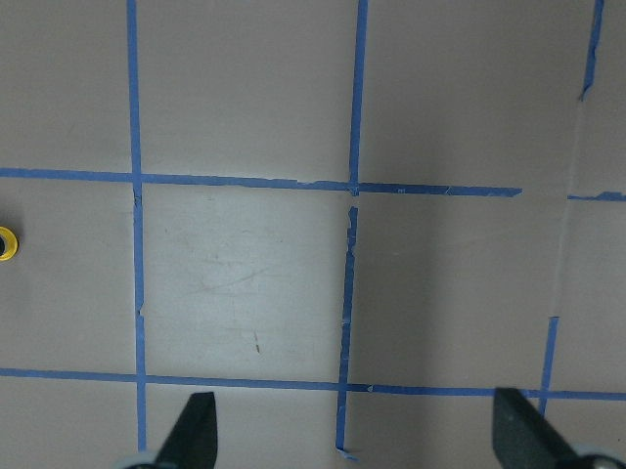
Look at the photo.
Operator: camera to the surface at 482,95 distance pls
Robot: 19.0 inches
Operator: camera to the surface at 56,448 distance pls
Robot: 22.0 inches
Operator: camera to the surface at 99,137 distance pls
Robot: 19.4 inches
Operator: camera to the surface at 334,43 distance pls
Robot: 18.7 inches
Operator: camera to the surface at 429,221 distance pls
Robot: 19.9 inches
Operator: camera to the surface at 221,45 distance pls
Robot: 18.7 inches
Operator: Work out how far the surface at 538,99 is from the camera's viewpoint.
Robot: 19.0 inches
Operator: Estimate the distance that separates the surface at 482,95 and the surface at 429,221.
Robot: 5.7 inches
